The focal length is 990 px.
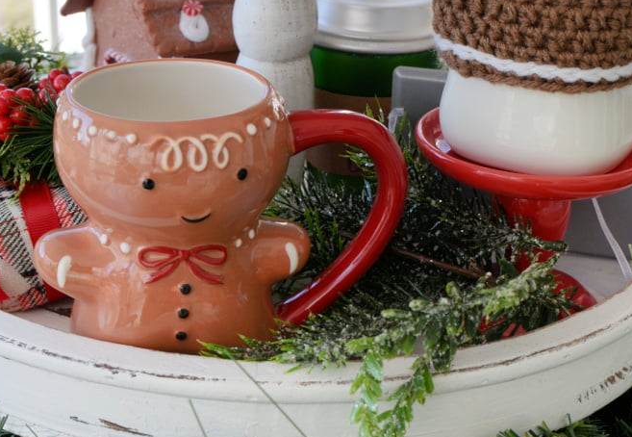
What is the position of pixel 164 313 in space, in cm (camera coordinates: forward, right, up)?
(49, -8, -5)

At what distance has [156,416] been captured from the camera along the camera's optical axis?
46 centimetres

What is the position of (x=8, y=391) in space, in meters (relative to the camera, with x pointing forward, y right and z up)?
(0.48, -0.15, -0.09)

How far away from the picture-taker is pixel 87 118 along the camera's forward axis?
1.48ft

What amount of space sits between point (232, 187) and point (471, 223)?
15cm

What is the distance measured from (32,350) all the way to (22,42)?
0.36 m

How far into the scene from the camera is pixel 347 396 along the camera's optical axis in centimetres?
45

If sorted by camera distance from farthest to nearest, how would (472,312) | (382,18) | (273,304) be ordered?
(382,18), (273,304), (472,312)

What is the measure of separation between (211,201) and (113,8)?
373mm

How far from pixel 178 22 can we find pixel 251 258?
280mm

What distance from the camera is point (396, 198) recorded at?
52cm

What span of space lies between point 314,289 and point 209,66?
13cm

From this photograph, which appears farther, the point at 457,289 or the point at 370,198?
the point at 370,198

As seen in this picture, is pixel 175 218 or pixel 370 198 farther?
pixel 370 198

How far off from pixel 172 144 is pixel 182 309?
9cm

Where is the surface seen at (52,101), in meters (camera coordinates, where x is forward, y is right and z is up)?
(0.60, -0.16, 0.07)

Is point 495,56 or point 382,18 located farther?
point 382,18

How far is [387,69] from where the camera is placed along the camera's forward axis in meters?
0.68

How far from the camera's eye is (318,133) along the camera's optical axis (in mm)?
494

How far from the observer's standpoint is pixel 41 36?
1.51 meters

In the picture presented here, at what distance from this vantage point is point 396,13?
2.19 feet

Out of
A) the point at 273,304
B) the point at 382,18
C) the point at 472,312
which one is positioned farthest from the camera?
the point at 382,18

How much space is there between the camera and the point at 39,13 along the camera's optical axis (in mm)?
1454
